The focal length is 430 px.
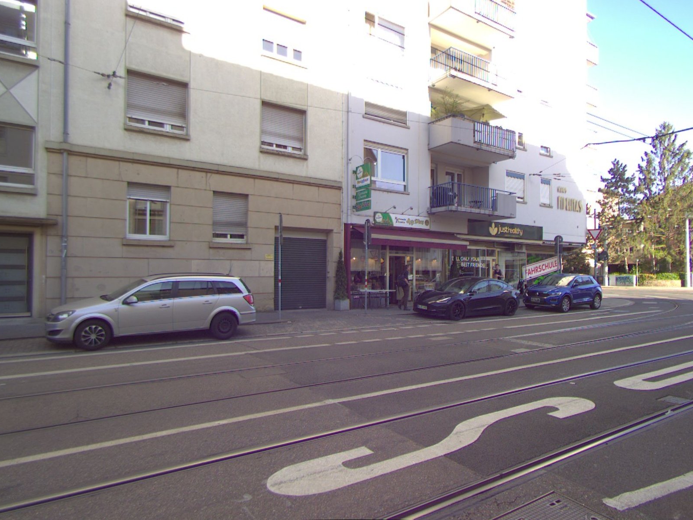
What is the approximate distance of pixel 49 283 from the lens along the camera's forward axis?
11.8 metres

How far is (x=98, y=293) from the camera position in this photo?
1019 centimetres

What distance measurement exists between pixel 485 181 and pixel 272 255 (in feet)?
39.1

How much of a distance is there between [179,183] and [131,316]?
18.2 ft

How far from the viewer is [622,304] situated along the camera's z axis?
18.3 m

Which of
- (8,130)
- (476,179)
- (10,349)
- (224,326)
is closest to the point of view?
(10,349)

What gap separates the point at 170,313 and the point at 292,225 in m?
6.73

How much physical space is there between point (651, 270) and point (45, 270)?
213ft

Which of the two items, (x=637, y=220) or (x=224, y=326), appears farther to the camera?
(x=637, y=220)

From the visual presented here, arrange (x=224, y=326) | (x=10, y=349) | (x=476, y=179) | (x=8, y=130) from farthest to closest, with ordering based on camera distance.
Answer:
(x=476, y=179) → (x=8, y=130) → (x=224, y=326) → (x=10, y=349)

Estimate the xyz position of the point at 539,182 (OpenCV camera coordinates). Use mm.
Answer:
(10890, -4186, 23700)

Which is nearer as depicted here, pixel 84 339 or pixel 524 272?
pixel 84 339

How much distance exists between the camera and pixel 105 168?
1255 cm

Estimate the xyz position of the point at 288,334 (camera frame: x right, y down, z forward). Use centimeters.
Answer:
(-143, 176, 1060)

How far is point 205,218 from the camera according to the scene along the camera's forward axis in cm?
1399

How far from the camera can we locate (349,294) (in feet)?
56.9

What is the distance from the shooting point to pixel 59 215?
39.0ft

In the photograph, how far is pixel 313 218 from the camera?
1607 centimetres

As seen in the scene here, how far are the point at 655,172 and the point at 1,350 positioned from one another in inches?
2593

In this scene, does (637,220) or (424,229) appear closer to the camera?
(424,229)

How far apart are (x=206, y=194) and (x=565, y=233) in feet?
67.7

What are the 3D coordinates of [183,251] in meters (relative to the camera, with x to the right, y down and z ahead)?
(-5.13, -0.24, 13.65)

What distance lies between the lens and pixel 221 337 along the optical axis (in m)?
10.2
